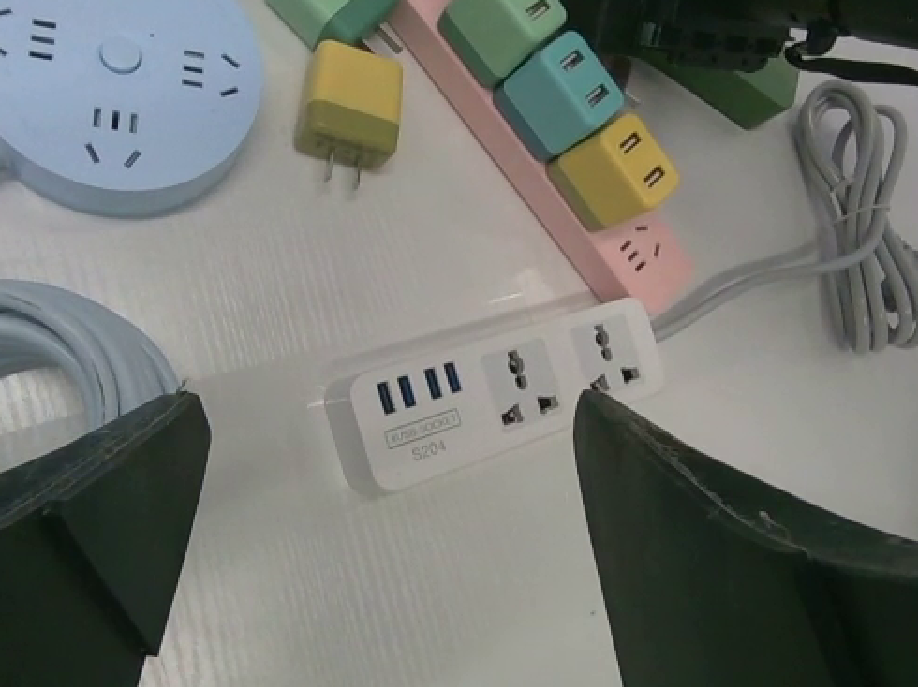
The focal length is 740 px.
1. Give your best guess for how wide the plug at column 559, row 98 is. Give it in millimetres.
Approximately 47 millimetres.
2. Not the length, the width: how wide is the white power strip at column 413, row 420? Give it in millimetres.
Approximately 46 millimetres.
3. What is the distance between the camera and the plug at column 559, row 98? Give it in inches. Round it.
Approximately 12 inches.
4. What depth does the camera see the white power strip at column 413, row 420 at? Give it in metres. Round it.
Approximately 0.29 metres.
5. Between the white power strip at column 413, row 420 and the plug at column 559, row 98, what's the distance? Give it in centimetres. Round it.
Approximately 15 centimetres.
